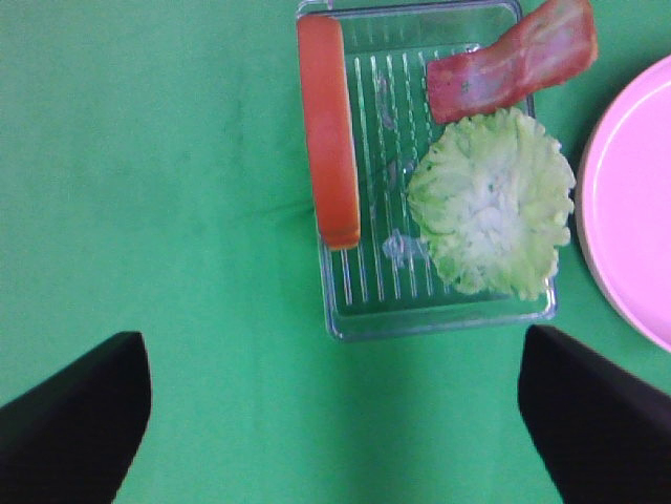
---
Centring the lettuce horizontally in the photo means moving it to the left.
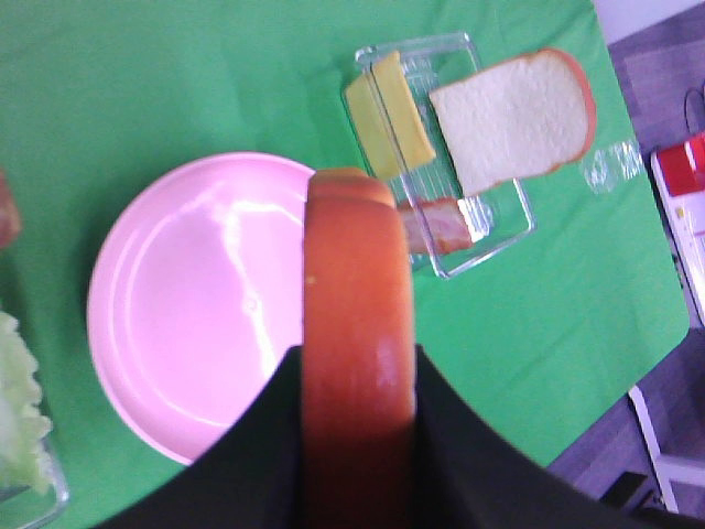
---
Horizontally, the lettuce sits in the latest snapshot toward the left.
